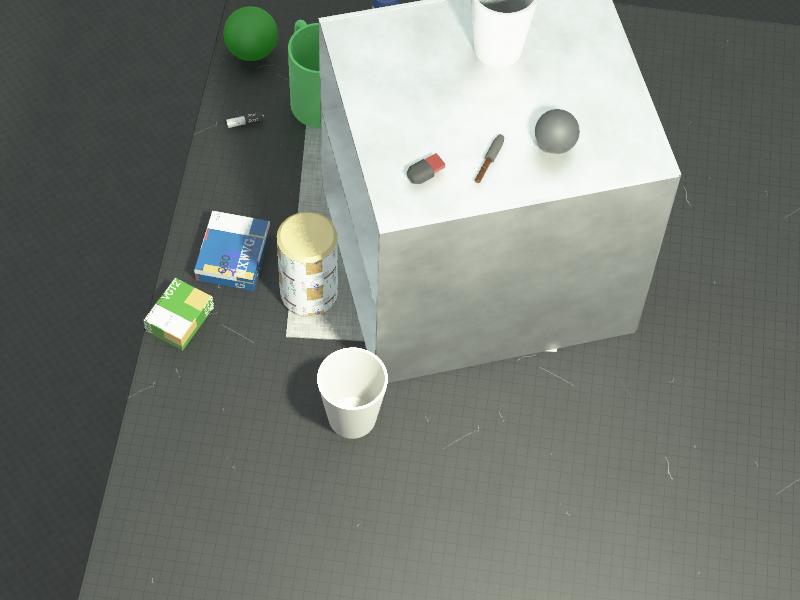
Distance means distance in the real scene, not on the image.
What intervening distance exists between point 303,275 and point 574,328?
1.006 feet

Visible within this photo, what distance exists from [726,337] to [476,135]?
0.436 m

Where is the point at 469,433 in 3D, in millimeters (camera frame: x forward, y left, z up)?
(1919, -76, -146)

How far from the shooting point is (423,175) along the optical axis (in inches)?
67.00

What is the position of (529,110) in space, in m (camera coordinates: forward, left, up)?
(1.763, -0.130, 0.191)

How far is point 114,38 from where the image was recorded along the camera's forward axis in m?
3.061

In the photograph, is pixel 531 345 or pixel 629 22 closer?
pixel 531 345

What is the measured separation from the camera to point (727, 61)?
2.197m

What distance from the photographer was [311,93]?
6.788 feet

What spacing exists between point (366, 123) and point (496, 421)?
384mm

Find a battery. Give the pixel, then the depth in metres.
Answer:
(244, 119), 2.119 metres

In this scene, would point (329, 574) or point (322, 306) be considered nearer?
point (329, 574)

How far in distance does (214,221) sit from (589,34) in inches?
19.53

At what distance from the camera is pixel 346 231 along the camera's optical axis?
204.3 cm

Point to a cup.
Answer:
(352, 388)

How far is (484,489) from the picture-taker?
1885 millimetres

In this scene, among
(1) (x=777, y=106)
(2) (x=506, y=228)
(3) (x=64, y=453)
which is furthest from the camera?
(3) (x=64, y=453)

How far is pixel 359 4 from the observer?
87.78 inches

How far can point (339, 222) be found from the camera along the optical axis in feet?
6.724
